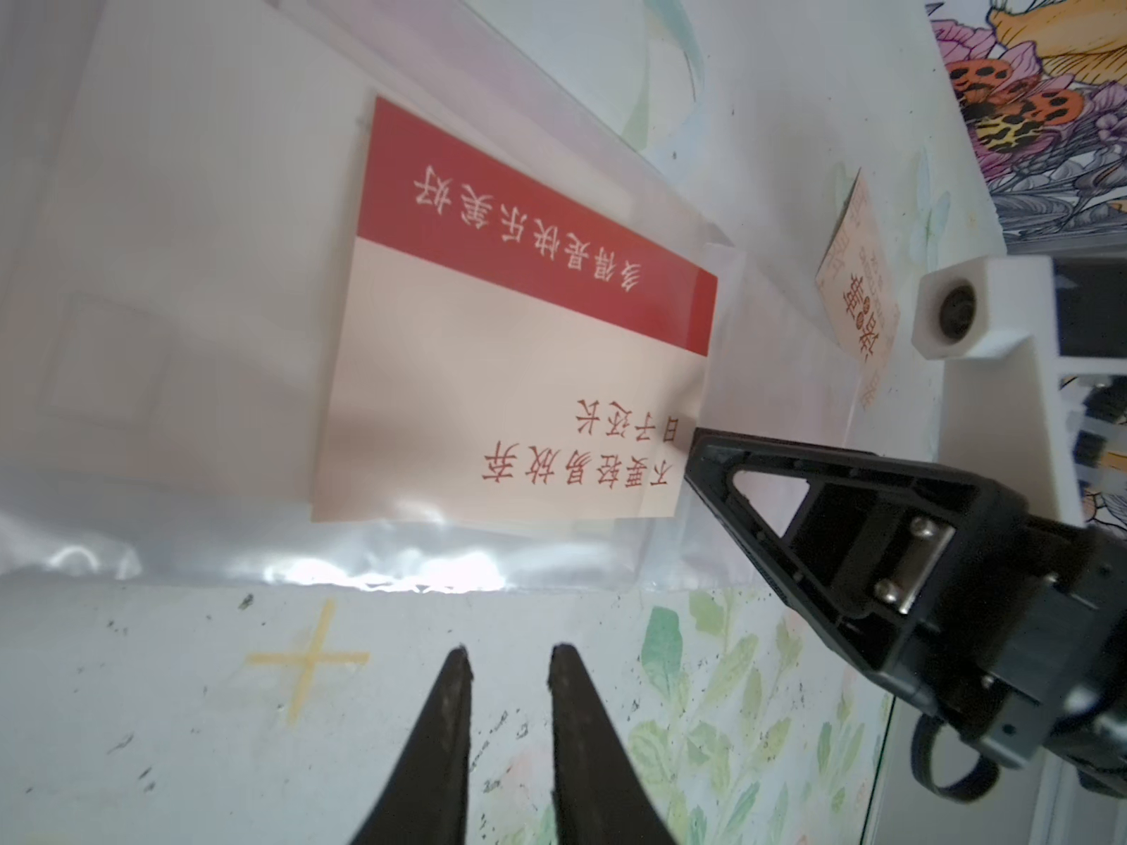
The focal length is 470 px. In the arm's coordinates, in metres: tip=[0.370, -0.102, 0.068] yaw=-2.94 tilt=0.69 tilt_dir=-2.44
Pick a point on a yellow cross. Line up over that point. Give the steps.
Yellow cross: pixel (308, 658)
Where the gripper would land: (411, 569)
Offset right in the image ≈ -0.027 m
Offset up in the image ≈ -0.019 m
Image right, in the arm's axes = (cos(yaw), sin(yaw)) = (cos(-2.94), sin(-2.94)) = (-0.980, -0.200)
Image up, in the arm's axes = (-sin(yaw), cos(yaw)) = (0.200, -0.980)
Move = offset right × image right + offset up × image up = -0.027 × (-0.980, -0.200) + (-0.019) × (0.200, -0.980) = (0.023, 0.024) m
New position = tip + move = (0.370, -0.102) + (0.023, 0.024) = (0.393, -0.078) m
Distance to move = √(0.023² + 0.024²) = 0.033 m
Lined up before moving (within 0.02 m)? 0.033 ≥ 0.02, so no
